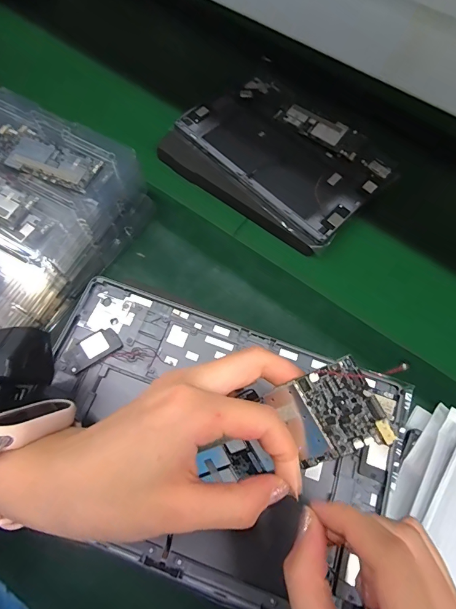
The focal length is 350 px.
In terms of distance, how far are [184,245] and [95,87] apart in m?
0.61

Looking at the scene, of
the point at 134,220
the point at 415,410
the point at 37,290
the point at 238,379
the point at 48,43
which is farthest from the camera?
the point at 48,43

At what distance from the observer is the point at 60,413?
0.621ft

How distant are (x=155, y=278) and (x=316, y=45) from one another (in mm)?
393

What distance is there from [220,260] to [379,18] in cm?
35.3

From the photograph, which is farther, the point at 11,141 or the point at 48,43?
the point at 48,43

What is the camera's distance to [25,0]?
64.8 centimetres

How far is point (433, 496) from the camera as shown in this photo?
0.32 m

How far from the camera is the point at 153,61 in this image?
0.80 meters

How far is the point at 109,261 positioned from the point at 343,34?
0.42m

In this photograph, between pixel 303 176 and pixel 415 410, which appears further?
pixel 303 176

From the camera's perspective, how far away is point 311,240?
0.42 metres

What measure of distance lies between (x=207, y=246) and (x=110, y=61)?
62.3 centimetres

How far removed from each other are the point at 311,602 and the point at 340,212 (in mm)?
384

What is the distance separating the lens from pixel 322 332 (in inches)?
15.25

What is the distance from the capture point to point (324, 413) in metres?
0.17

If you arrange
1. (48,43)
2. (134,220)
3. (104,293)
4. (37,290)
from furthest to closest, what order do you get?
(48,43)
(134,220)
(37,290)
(104,293)

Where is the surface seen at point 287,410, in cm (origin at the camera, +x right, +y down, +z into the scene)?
(2.9, 5.3, 17.6)

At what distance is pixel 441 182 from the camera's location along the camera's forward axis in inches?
19.60

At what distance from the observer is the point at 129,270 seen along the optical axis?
1.312ft

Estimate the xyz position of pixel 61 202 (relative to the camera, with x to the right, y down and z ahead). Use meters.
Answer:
(-0.170, -0.104, 0.362)

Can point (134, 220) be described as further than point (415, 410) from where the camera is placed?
Yes

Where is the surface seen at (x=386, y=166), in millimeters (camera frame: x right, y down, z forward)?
(207, -181, 464)
